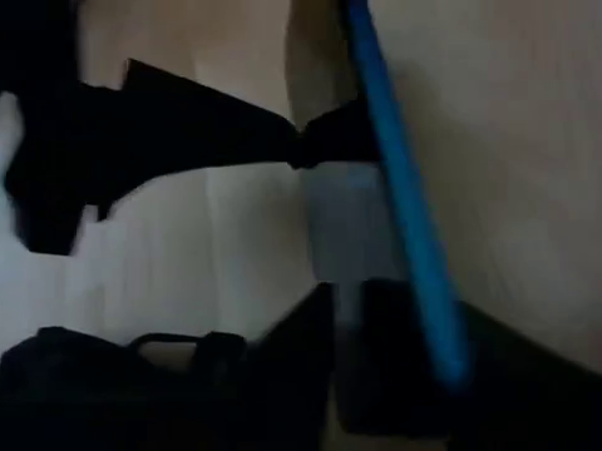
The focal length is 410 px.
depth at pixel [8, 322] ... 12 inches
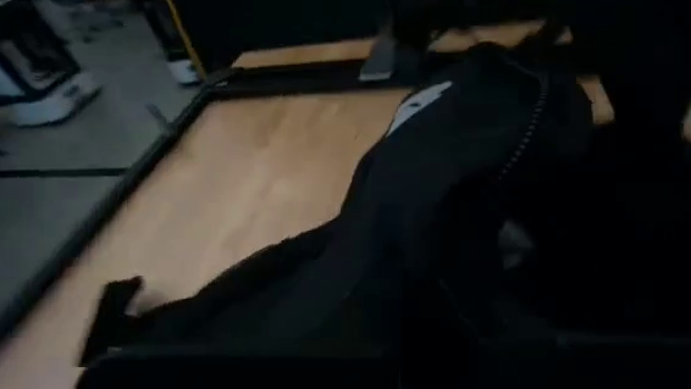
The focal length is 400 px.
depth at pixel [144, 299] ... 17 inches
